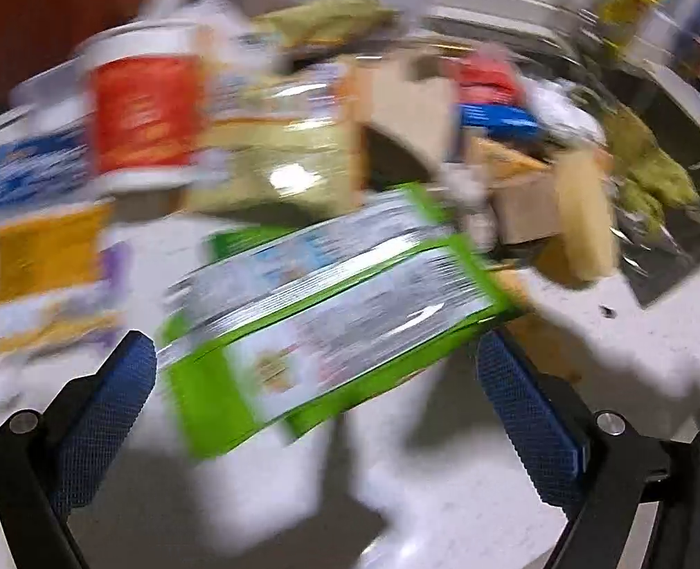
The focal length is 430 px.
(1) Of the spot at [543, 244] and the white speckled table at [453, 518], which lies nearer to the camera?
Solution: That would be the white speckled table at [453, 518].
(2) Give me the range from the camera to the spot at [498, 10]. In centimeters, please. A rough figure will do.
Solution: 55 cm.
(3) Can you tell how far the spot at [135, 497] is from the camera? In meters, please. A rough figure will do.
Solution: I'd say 0.15 m.
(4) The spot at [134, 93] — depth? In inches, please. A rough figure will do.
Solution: That's 7 in.
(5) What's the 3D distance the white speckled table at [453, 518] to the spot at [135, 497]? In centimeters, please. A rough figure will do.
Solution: Estimated: 14 cm.
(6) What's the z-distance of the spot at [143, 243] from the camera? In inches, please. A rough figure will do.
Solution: 8 in or so.
